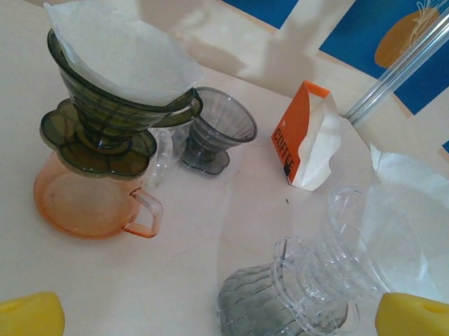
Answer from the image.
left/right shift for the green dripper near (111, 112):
72 mm to the left
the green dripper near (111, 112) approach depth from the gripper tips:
142 mm
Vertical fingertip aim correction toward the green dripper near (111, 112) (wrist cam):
up
